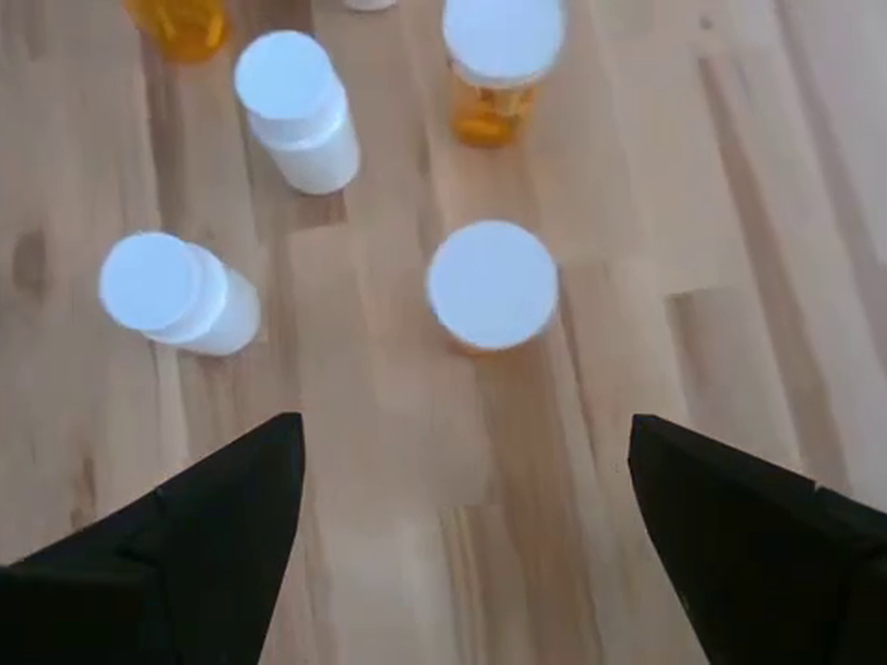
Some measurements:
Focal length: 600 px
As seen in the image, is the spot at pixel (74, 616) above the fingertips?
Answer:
no
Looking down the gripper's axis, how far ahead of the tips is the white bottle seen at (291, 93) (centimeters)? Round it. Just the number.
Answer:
14
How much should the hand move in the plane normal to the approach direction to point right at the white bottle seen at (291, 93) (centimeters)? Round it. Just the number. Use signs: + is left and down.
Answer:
(6, -6)
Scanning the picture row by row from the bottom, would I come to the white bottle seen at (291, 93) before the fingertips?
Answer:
no
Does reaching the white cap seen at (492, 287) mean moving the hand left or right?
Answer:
right
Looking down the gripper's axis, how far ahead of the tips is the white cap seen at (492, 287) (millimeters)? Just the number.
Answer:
104
